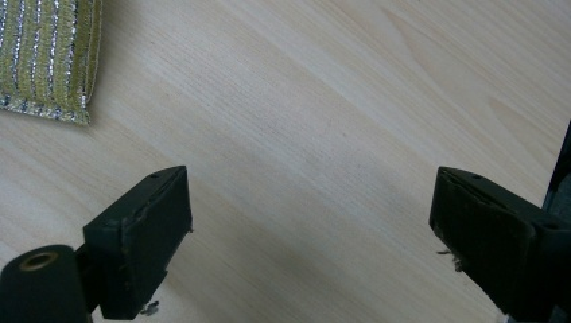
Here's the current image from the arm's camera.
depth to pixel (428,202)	6.0in
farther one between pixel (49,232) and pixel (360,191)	pixel (360,191)
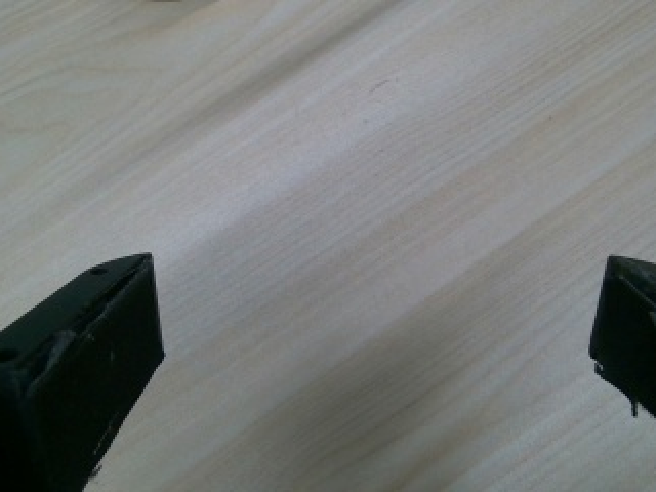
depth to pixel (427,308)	5.6in
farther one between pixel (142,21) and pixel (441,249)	pixel (142,21)
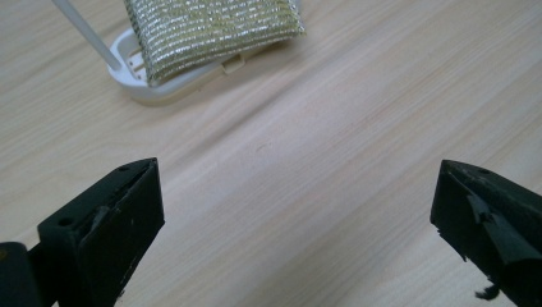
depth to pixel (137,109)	8.9in
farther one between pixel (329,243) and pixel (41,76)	pixel (41,76)
